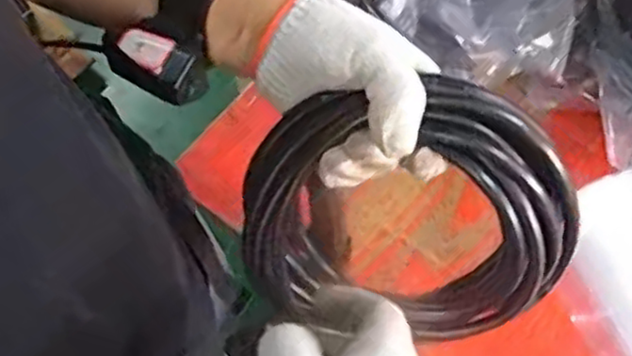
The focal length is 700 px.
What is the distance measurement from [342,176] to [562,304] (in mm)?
449

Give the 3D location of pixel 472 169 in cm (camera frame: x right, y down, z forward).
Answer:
(9.2, -0.5, 40.9)

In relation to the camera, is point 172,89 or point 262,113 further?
point 262,113

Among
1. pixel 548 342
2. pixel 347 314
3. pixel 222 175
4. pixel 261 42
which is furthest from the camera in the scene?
pixel 222 175

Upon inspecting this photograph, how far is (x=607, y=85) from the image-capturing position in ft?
2.59

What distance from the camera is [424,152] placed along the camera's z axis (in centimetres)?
40.7

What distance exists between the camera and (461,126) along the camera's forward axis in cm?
40.2

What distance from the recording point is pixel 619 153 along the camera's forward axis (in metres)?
0.75

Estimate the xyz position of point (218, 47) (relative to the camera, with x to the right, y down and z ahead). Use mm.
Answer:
(-61, -81, 435)

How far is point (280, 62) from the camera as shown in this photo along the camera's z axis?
0.42 m

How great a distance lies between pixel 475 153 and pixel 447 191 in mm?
408

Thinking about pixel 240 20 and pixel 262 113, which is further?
pixel 262 113

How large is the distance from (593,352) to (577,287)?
71 millimetres

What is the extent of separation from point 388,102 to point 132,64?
166mm

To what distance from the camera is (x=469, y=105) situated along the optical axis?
0.40 metres

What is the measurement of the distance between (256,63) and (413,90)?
0.11 meters

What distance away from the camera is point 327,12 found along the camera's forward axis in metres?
0.41

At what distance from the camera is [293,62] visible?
413 millimetres

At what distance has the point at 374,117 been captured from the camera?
386 mm

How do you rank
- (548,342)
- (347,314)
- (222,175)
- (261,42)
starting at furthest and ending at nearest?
(222,175) → (548,342) → (261,42) → (347,314)

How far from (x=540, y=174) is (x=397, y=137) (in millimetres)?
98

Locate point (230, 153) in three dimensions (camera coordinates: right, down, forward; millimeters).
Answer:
(-102, -29, 827)

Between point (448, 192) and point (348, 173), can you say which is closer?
point (348, 173)
